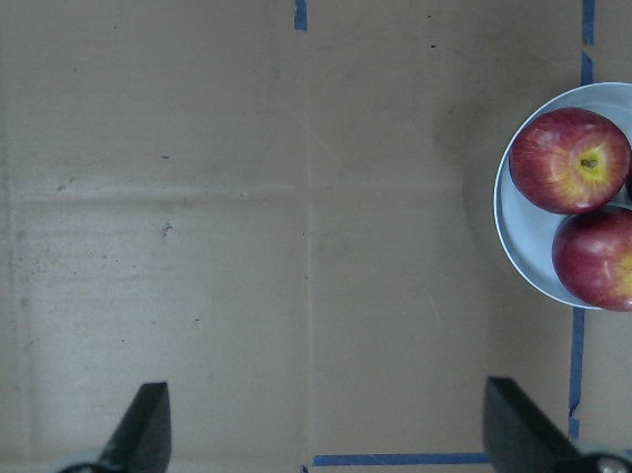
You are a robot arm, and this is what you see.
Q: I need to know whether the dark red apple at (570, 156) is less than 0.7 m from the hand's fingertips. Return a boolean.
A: True
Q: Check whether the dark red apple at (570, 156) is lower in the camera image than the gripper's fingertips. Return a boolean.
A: False
